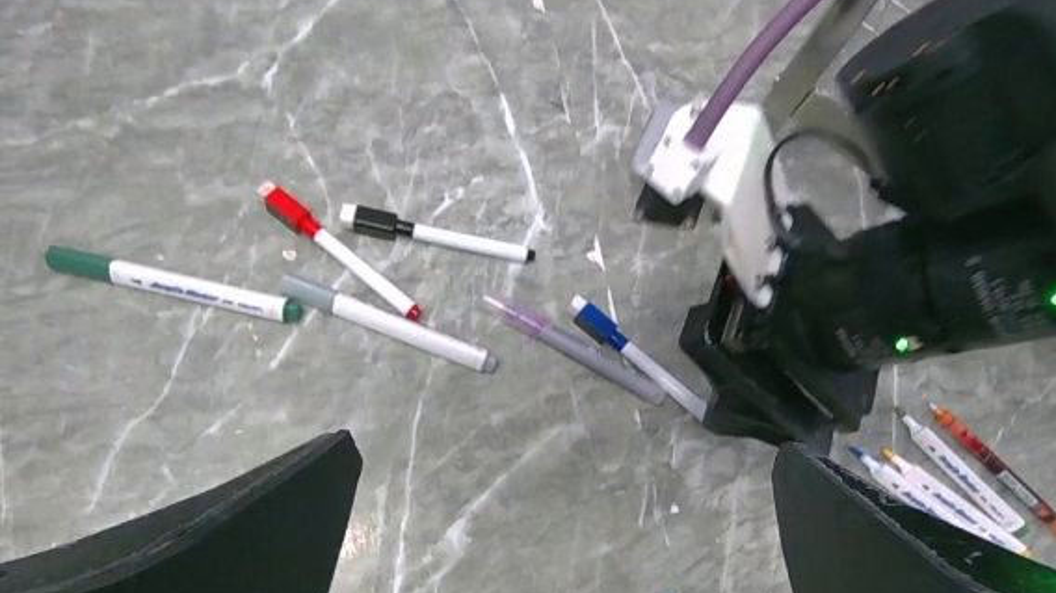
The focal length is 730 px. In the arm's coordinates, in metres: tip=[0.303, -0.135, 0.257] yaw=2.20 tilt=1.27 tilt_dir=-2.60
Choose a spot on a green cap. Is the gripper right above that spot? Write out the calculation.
Green cap: at (67, 261)
Going straight down, the gripper lands at: (452, 575)
Error right in the picture ≈ -0.206 m
Error up in the picture ≈ 0.143 m
Picture right, in the arm's axes = (cos(yaw), sin(yaw)) = (cos(2.20), sin(2.20)) = (-0.589, 0.808)
Picture up, in the arm's axes = (-sin(yaw), cos(yaw)) = (-0.808, -0.589)
Move = error right * picture right + error up * picture up = -0.206 * (-0.589, 0.808) + 0.143 * (-0.808, -0.589) = (0.006, -0.251) m
Target = tip + move = (0.303, -0.135) + (0.006, -0.251) = (0.309, -0.386) m
Length of the move = sqrt(0.006^2 + (-0.251)^2) = 0.251 m
Lined up (within 0.02 m)? 0.251 >= 0.02, so no
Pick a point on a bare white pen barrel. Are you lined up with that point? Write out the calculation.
Bare white pen barrel: at (307, 290)
Going straight down, the gripper lands at: (452, 575)
Error right in the picture ≈ -0.090 m
Error up in the picture ≈ 0.143 m
Picture right, in the arm's axes = (cos(yaw), sin(yaw)) = (cos(2.20), sin(2.20)) = (-0.589, 0.808)
Picture up, in the arm's axes = (-sin(yaw), cos(yaw)) = (-0.808, -0.589)
Move = error right * picture right + error up * picture up = -0.090 * (-0.589, 0.808) + 0.143 * (-0.808, -0.589) = (-0.063, -0.157) m
Target = tip + move = (0.303, -0.135) + (-0.063, -0.157) = (0.240, -0.292) m
Length of the move = sqrt((-0.063)^2 + (-0.157)^2) = 0.169 m
Lined up (within 0.02 m)? 0.169 >= 0.02, so no
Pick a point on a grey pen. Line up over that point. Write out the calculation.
Grey pen: at (530, 322)
Going straight down, the gripper lands at: (452, 575)
Error right in the picture ≈ 0.032 m
Error up in the picture ≈ 0.140 m
Picture right, in the arm's axes = (cos(yaw), sin(yaw)) = (cos(2.20), sin(2.20)) = (-0.589, 0.808)
Picture up, in the arm's axes = (-sin(yaw), cos(yaw)) = (-0.808, -0.589)
Move = error right * picture right + error up * picture up = 0.032 * (-0.589, 0.808) + 0.140 * (-0.808, -0.589) = (-0.132, -0.057) m
Target = tip + move = (0.303, -0.135) + (-0.132, -0.057) = (0.171, -0.192) m
Length of the move = sqrt((-0.132)^2 + (-0.057)^2) = 0.144 m
Lined up already (within 0.02 m)? 0.144 >= 0.02, so no
